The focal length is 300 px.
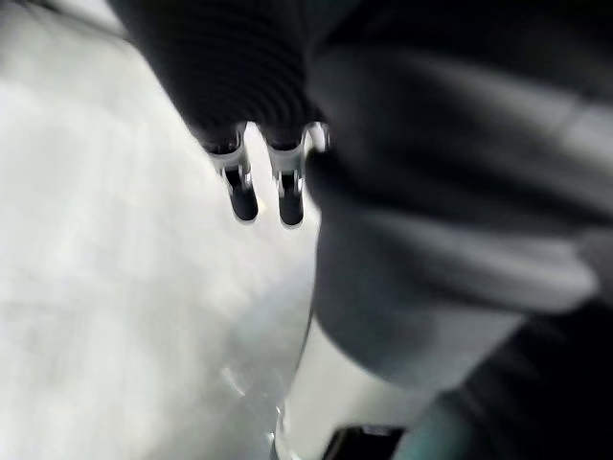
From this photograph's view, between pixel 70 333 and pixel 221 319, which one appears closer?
pixel 70 333

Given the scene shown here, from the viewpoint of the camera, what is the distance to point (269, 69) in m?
0.073

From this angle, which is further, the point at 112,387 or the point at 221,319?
the point at 221,319

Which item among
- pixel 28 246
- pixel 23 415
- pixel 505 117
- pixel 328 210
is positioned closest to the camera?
pixel 505 117

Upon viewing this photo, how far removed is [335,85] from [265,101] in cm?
3.1

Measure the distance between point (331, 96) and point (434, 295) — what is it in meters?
0.058

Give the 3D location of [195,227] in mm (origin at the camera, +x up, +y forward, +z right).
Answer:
(48, 725, -280)

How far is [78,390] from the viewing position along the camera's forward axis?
1.544ft

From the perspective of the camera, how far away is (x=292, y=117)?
0.092m

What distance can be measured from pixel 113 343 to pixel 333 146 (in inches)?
23.76

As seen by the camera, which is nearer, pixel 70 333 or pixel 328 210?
pixel 328 210

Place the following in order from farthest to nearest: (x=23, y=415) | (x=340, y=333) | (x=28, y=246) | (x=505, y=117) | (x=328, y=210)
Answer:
(x=28, y=246)
(x=23, y=415)
(x=340, y=333)
(x=328, y=210)
(x=505, y=117)

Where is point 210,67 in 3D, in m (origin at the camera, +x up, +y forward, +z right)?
(0.045, 0.075, -0.025)

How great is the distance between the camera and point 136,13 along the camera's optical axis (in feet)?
0.216

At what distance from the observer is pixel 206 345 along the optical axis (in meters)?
0.618

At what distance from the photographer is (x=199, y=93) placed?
8.5 cm

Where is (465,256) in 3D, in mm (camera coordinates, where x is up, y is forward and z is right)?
(-2, 69, 36)

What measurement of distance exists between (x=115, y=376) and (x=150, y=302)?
0.458 ft

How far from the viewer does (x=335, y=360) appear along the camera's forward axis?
0.464ft

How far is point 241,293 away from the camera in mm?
649

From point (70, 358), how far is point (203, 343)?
214 mm

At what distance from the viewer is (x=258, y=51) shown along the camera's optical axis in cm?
6.8

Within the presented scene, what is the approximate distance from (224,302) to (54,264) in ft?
1.025
